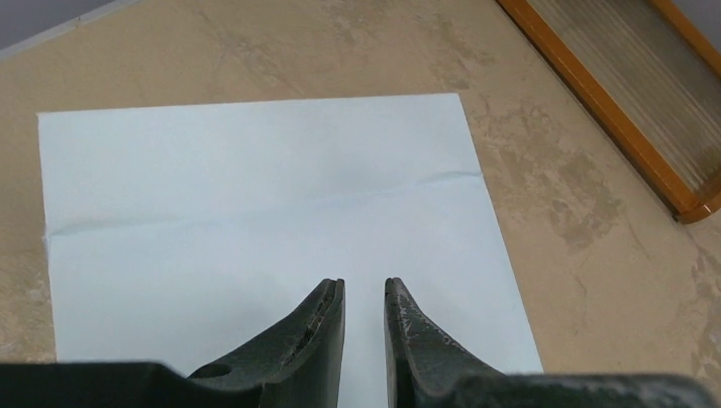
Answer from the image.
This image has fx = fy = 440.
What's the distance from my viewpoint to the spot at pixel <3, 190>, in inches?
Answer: 11.6 in
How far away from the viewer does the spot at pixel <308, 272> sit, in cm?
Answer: 31.1 cm
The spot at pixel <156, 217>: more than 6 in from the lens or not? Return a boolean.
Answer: true
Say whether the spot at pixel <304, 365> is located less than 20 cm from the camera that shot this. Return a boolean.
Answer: true
